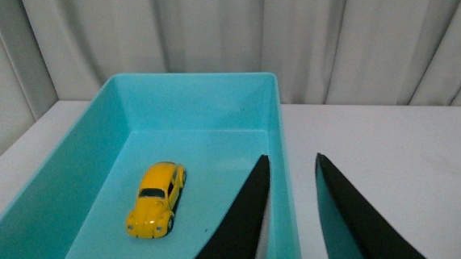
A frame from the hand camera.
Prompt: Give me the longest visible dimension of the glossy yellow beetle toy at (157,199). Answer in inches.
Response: 3.5 in

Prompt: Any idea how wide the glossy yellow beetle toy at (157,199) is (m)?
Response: 0.043 m

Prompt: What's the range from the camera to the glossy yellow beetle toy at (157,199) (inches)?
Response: 14.2 in

